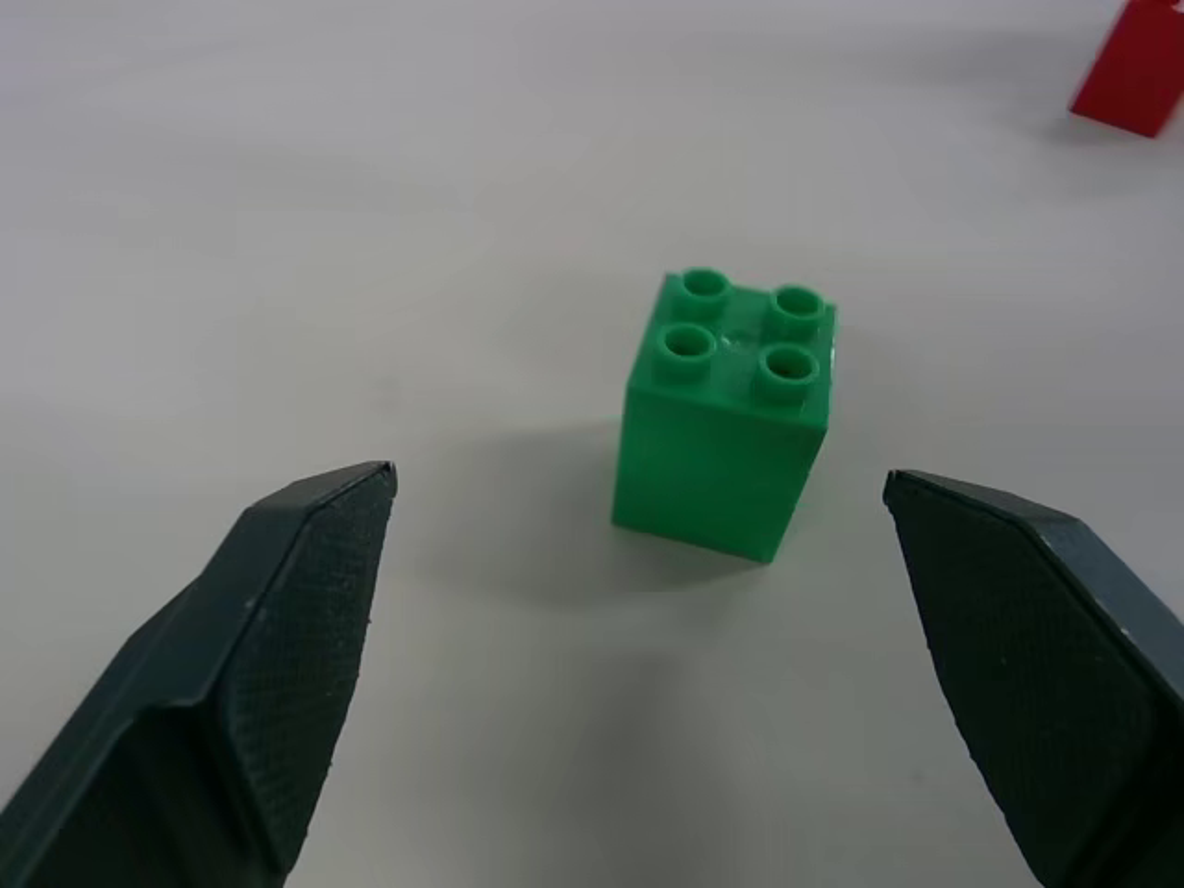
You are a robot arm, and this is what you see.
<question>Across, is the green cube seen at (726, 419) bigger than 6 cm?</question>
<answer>Nope</answer>
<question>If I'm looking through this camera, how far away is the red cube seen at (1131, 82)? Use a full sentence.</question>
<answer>The red cube seen at (1131, 82) lies at roughly 24.1 cm from the camera.</answer>
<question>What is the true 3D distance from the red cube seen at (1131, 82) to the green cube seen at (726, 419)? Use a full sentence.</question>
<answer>The direct distance between the red cube seen at (1131, 82) and the green cube seen at (726, 419) works out to 23.7 cm.</answer>
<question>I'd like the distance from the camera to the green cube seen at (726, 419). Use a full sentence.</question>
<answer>In camera coordinates, the green cube seen at (726, 419) has a depth of 11.2 cm.</answer>
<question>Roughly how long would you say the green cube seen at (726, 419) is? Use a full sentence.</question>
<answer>Along its longest axis, the green cube seen at (726, 419) measures 4.7 cm.</answer>
